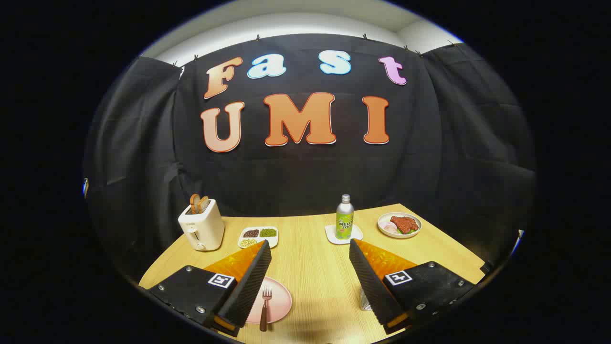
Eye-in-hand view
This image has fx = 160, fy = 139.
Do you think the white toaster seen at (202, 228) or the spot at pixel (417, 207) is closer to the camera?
the white toaster seen at (202, 228)

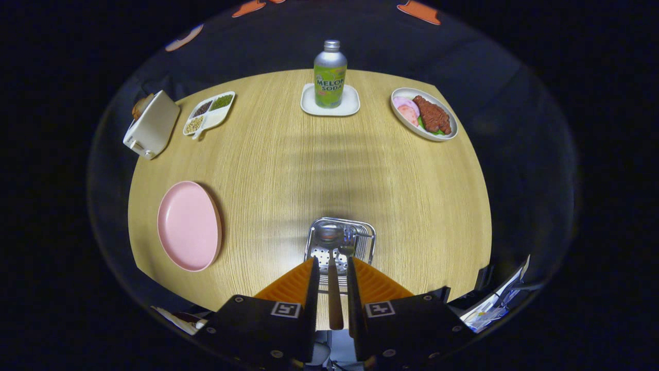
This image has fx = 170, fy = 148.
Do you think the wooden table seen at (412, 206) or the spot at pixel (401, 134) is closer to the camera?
the wooden table seen at (412, 206)

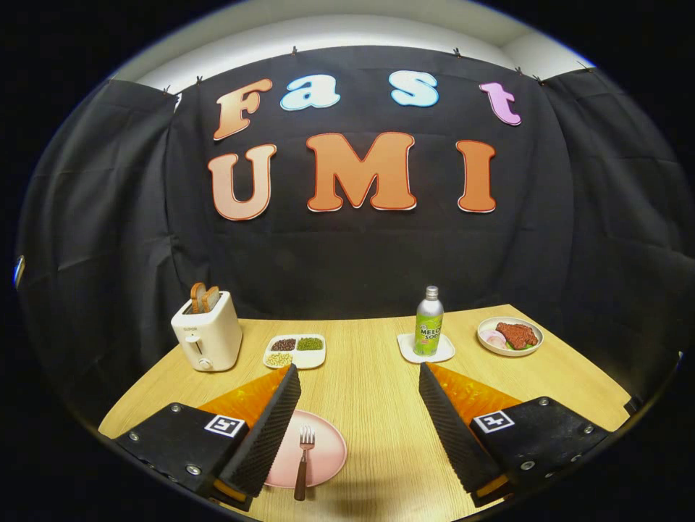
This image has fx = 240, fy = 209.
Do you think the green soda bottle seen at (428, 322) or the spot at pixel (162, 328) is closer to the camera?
the green soda bottle seen at (428, 322)

